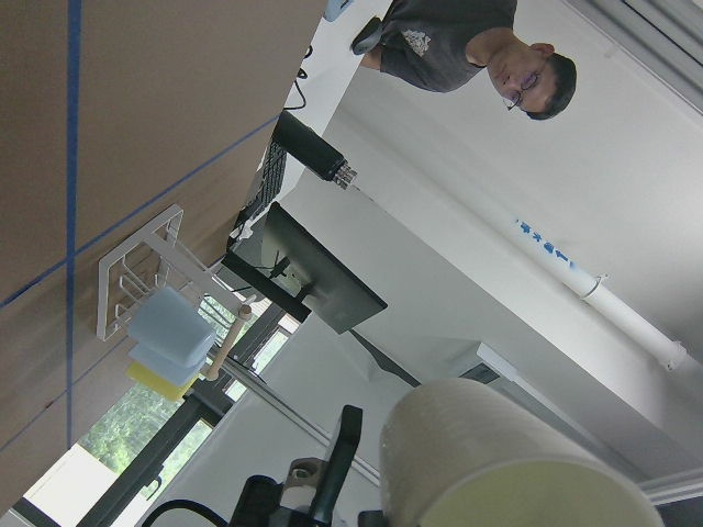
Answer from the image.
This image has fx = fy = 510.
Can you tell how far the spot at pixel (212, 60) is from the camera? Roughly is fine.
0.51 m.
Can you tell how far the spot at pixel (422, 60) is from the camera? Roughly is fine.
1.63 m.
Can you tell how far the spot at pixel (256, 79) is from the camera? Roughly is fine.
0.63 m.
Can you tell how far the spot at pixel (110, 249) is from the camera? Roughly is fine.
0.61 m.
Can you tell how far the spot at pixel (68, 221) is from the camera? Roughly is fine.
0.48 m.
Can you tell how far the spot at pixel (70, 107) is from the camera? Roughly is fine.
0.38 m.
